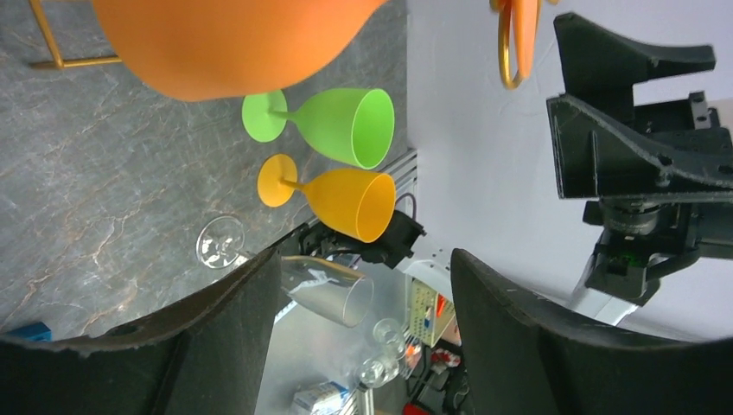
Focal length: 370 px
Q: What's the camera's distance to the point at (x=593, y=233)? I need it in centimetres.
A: The depth is 74cm.
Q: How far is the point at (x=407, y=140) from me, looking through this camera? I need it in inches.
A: Roughly 35in from the viewpoint.
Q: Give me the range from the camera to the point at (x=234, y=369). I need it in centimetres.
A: Roughly 9cm.
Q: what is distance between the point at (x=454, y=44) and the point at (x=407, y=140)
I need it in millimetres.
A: About 234mm.
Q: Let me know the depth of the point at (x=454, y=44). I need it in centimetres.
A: Approximately 73cm.
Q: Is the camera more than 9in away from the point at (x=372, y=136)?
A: Yes
